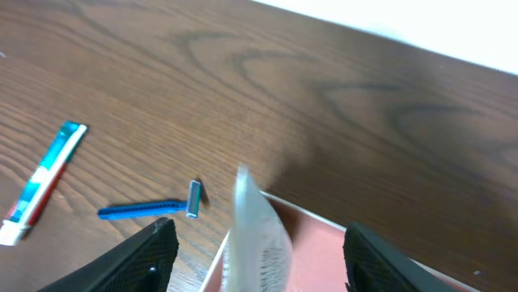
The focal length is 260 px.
The along-axis distance from the fingertips to the toothpaste tube seen at (x=27, y=208) works out to 15.2 cm.
With respect to the fingers, the toothpaste tube seen at (x=27, y=208) is located on the left.
